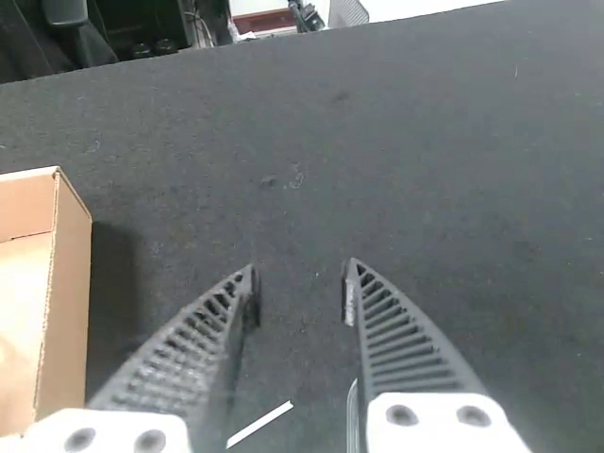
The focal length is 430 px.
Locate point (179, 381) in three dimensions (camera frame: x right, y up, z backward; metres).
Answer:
(-0.025, -0.034, -0.090)

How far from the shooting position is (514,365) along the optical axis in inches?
8.84

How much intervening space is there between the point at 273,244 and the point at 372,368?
0.600 ft

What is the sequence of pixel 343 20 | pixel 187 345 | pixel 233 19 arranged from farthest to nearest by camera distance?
pixel 233 19 > pixel 343 20 > pixel 187 345

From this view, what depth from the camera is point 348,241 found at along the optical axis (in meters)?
0.27

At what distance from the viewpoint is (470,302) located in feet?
0.80

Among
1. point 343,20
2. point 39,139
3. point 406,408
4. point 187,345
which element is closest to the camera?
point 406,408

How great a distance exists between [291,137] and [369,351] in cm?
24.9

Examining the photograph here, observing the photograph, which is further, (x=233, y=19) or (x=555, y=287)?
(x=233, y=19)

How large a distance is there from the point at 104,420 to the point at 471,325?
20.7 cm

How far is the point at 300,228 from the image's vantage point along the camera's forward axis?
278mm

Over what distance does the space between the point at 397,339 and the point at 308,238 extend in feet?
0.58

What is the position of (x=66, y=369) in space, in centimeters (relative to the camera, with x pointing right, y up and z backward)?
(-10.9, -7.0, -20.3)

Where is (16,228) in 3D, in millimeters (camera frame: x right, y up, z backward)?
(-176, -5, -269)

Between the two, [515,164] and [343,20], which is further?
[343,20]

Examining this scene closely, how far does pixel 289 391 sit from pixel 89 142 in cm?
24.1

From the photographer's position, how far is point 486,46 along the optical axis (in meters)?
0.39

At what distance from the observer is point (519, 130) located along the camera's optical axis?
12.71 inches

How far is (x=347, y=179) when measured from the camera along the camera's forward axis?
0.30 meters

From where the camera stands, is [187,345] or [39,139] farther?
[39,139]

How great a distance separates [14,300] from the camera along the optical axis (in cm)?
25.2

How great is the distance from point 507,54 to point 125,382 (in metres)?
0.40

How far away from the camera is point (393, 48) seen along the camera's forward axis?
38.9cm
